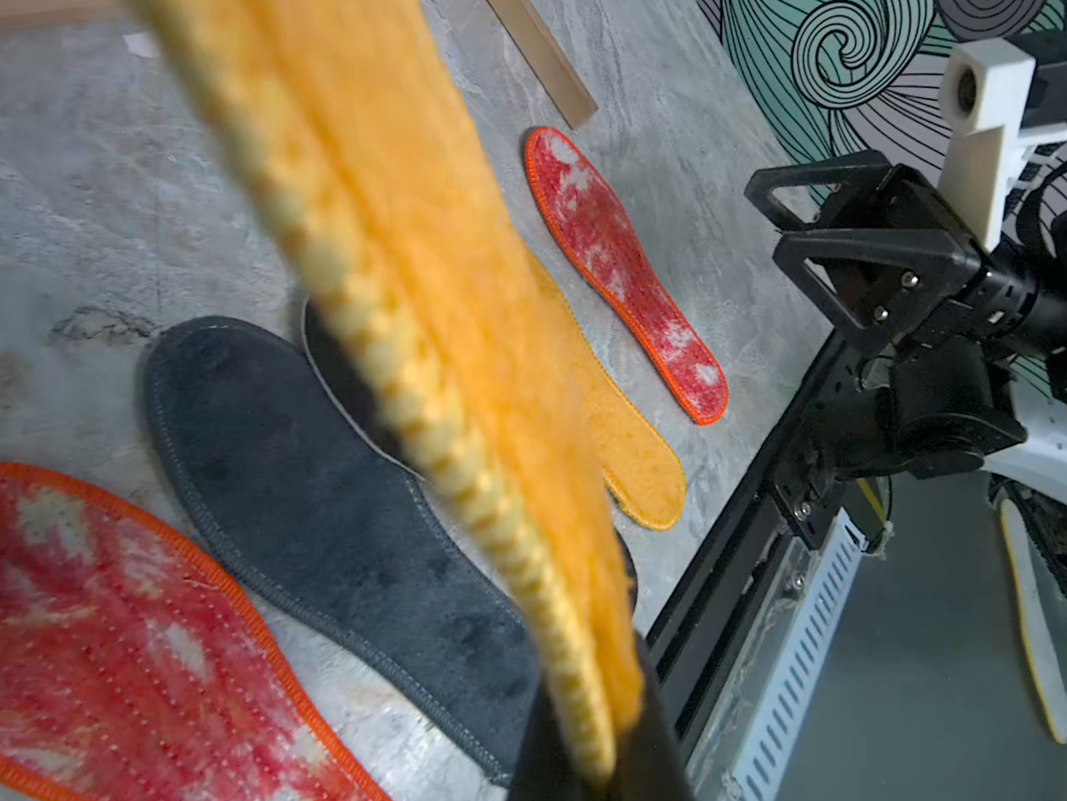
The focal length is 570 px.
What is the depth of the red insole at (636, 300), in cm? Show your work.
Actual span ≈ 24.0 cm
Edges: (533, 132), (712, 422)
Span in pixels = √((712 - 533)² + (422 - 132)²) = 341 px
Depth = focal length · actual span / span in pixels = 570 · 24.0 / 341 = 40.1 cm
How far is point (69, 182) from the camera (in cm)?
23.9
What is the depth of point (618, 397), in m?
0.381
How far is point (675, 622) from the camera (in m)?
0.355
